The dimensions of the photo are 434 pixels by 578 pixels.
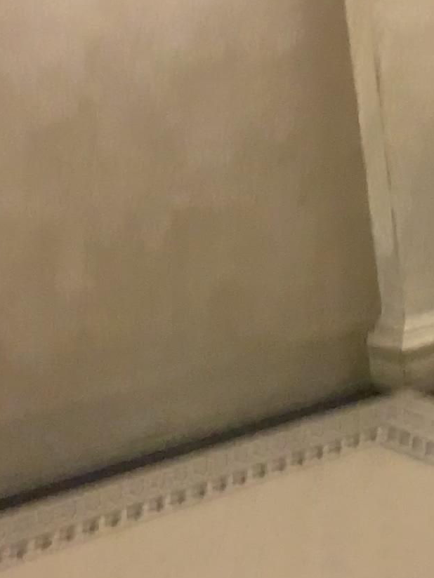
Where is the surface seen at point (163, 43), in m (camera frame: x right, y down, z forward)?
(-0.20, -0.95, 4.34)

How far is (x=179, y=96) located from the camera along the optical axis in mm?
4394

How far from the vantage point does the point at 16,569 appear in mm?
3343

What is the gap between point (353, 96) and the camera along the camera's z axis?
4679 mm

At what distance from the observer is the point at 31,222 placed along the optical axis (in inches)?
165

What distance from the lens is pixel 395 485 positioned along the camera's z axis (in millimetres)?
3549

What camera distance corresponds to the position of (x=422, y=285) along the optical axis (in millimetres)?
4863

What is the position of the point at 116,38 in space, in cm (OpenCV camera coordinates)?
(-38, -95, 425)

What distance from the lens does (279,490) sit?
365 centimetres

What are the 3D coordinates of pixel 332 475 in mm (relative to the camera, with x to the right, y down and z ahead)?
(386, 622, 3720)

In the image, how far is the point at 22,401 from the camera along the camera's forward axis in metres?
4.28

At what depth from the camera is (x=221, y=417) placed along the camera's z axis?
183 inches
